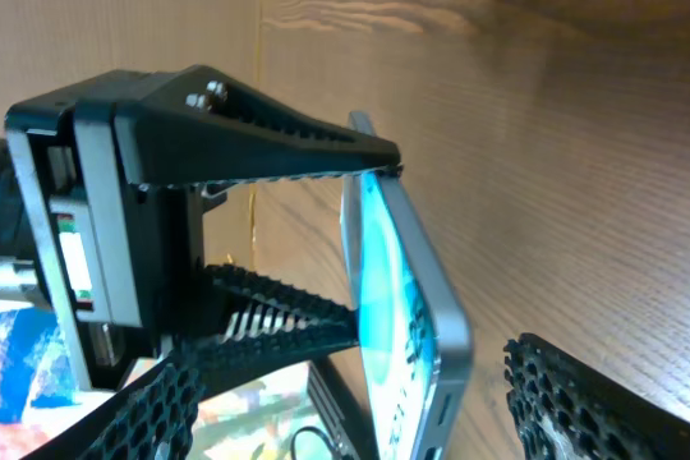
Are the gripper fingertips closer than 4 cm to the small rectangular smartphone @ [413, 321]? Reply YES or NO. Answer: YES
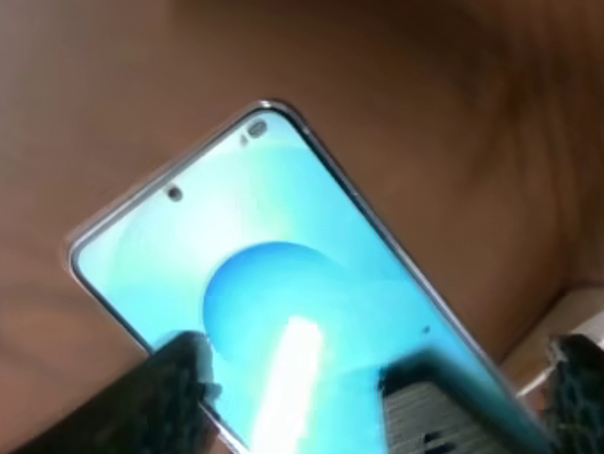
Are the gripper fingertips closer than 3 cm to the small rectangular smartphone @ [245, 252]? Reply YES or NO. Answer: NO
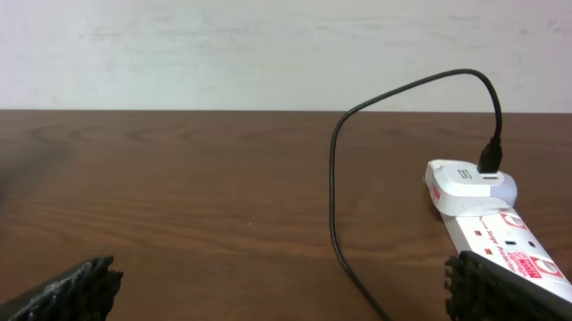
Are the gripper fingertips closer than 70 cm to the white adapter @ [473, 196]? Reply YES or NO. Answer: YES
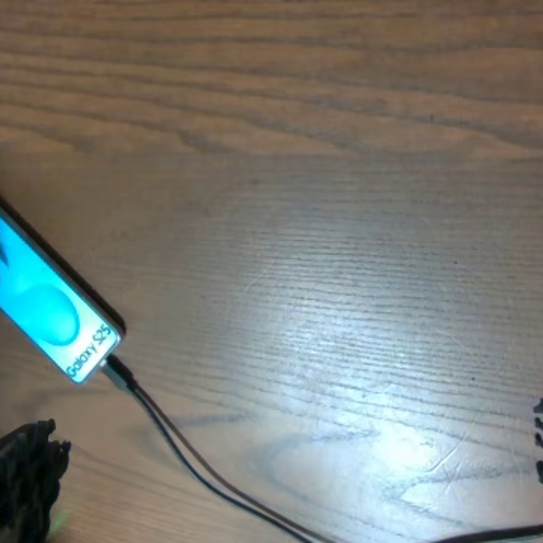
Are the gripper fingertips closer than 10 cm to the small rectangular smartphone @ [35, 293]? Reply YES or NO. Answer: NO
